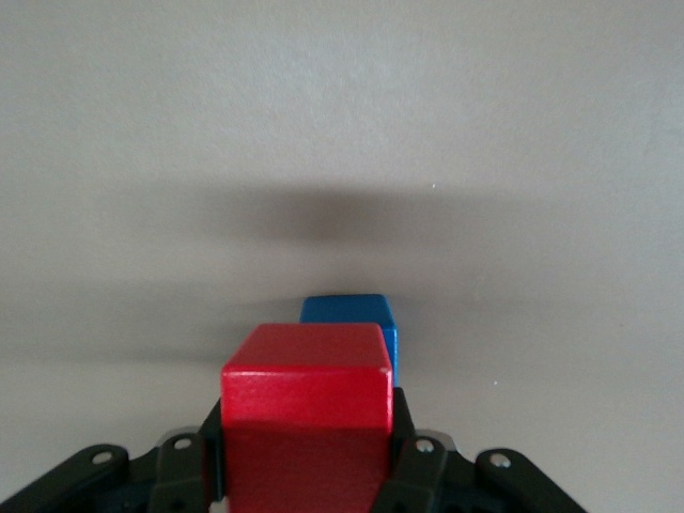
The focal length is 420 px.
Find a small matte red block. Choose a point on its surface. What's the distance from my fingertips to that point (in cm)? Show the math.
Where the fingertips would meet: pixel (317, 408), depth ≈ 16.4 cm
Small matte red block: pixel (307, 387), depth ≈ 12.4 cm
Forward = object depth - fingertip depth = 12.4 - 16.4 = -4.0 cm
Right of the fingertips ≈ -0.1 cm
Down from the fingertips ≈ -2.1 cm
Total distance = √(forward² + right² + down²) = √((-4.0)² + (-0.1)² + (-2.1)²) = 4.5 cm
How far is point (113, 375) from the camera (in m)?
0.258
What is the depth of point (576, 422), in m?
0.274
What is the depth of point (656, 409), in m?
0.273
